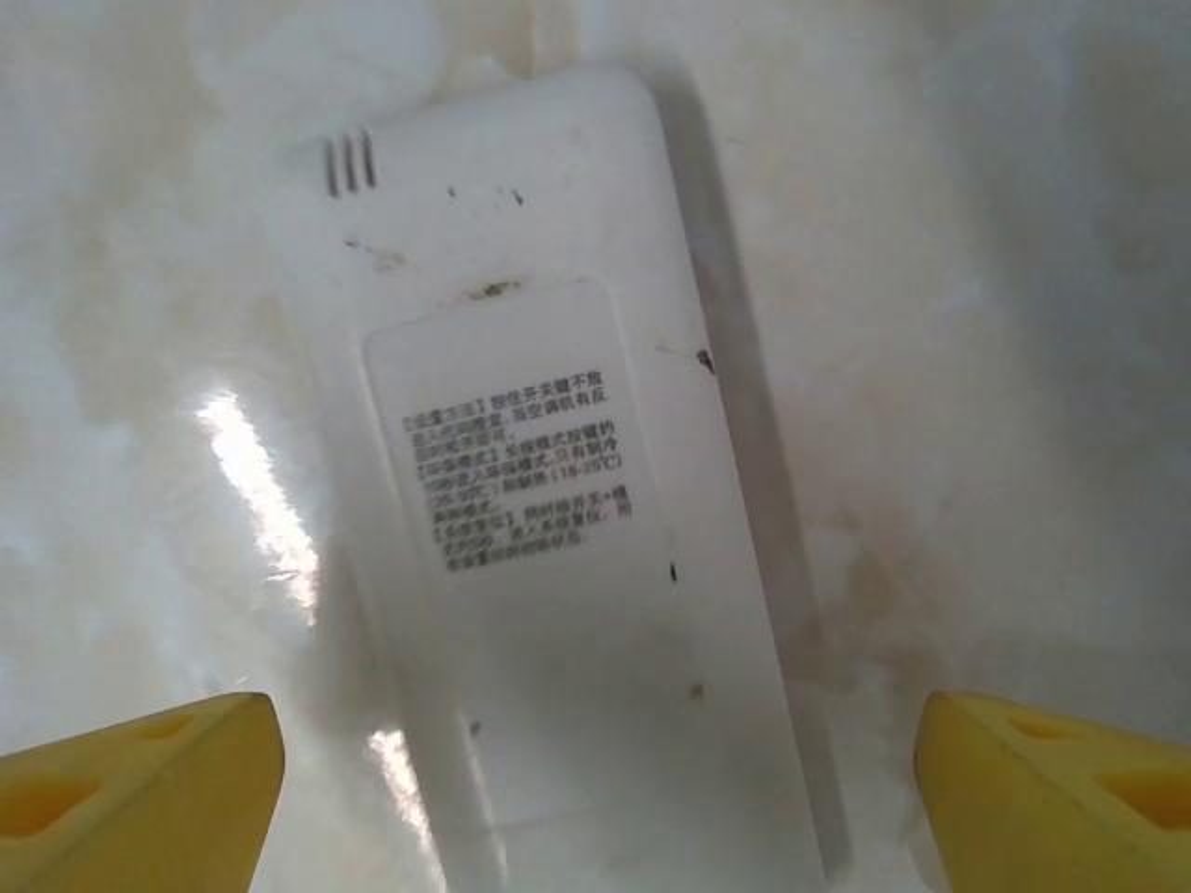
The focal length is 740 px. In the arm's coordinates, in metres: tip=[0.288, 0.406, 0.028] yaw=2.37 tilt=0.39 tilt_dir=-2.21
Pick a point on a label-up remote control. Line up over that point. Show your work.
Label-up remote control: pixel (540, 540)
Going straight down, the gripper lands at: (601, 729)
Gap right in the picture: about -0.007 m
Gap up in the picture: about 0.025 m
Picture right, in the arm's axes = (cos(yaw), sin(yaw)) = (cos(2.37), sin(2.37)) = (-0.717, 0.697)
Picture up, in the arm's axes = (-sin(yaw), cos(yaw)) = (-0.697, -0.717)
Move = gap right * picture right + gap up * picture up = -0.007 * (-0.717, 0.697) + 0.025 * (-0.697, -0.717) = (-0.012, -0.023) m
Target = tip + move = (0.288, 0.406) + (-0.012, -0.023) = (0.276, 0.383) m
Distance to move = sqrt((-0.012)^2 + (-0.023)^2) = 0.026 m
Lined up to begin with (within 0.02 m)? 0.026 >= 0.02, so no
